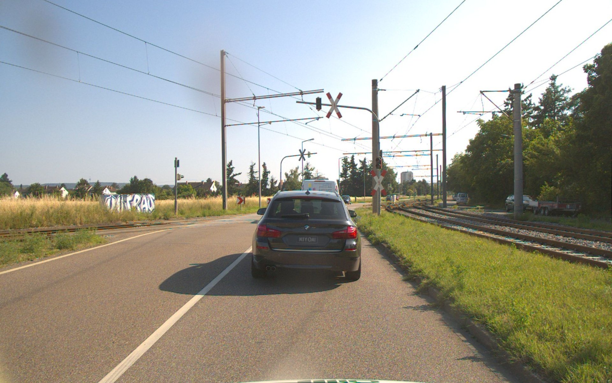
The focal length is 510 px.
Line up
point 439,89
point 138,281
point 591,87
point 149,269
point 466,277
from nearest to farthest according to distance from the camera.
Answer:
point 466,277
point 138,281
point 149,269
point 591,87
point 439,89

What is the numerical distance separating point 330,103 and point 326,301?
19.1 m

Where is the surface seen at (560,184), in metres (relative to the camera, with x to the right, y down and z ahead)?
(18.20, -0.24, 37.49)

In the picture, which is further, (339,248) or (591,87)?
(591,87)

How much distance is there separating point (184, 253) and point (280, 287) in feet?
15.0

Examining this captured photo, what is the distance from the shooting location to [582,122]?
34119 millimetres

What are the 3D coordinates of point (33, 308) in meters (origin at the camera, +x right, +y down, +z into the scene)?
(-3.48, 1.44, 6.47)

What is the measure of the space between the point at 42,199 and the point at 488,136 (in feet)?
160

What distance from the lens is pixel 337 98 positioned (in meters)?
25.9

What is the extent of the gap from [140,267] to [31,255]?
115 inches

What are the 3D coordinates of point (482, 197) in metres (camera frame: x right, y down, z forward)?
(24.16, 1.15, 72.36)

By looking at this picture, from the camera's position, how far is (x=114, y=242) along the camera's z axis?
14.0 metres

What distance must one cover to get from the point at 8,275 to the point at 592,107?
1287 inches

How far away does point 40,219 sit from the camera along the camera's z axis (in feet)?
68.6

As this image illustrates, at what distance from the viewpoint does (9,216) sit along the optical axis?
19879 millimetres

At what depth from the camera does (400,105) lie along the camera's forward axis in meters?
29.5

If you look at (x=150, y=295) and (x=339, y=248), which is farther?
(x=339, y=248)

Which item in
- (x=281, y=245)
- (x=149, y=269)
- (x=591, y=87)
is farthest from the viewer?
(x=591, y=87)

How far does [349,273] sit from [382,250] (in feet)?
16.8

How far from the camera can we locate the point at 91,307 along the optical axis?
21.7 feet

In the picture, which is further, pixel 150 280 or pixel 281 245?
pixel 150 280

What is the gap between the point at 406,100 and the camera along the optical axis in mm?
29414

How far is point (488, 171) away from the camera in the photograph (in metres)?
57.4
